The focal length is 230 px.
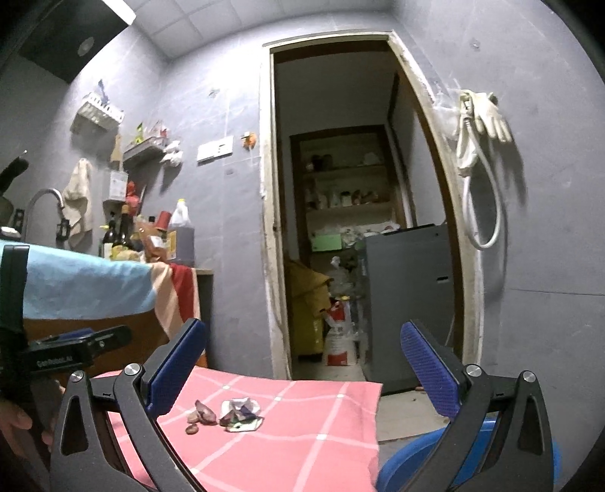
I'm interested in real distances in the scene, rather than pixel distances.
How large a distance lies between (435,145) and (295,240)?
143.9cm

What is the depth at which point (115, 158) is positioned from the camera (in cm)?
75.1

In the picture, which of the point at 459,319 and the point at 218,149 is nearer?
the point at 459,319

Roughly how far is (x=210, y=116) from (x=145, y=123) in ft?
1.660

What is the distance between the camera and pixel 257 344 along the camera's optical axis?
0.766 metres

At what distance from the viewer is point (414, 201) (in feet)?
5.489

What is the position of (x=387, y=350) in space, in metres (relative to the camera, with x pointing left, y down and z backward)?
(-0.426, 0.480, -1.011)

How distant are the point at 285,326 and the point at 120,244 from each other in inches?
27.63

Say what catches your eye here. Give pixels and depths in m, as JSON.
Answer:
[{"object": "wrapper", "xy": [242, 414], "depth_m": 0.250}]

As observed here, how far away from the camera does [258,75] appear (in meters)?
0.886

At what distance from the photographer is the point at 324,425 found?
0.718 feet

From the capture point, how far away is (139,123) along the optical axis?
935mm

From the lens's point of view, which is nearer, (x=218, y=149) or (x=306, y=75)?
(x=218, y=149)

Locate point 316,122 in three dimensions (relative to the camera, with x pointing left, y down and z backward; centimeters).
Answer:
(-15.9, -128.0, -203.9)

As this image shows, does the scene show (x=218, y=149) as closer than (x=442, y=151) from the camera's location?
No

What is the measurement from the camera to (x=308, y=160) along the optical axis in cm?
215.5

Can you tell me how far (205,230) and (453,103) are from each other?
44.20 inches

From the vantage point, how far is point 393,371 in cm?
99.9
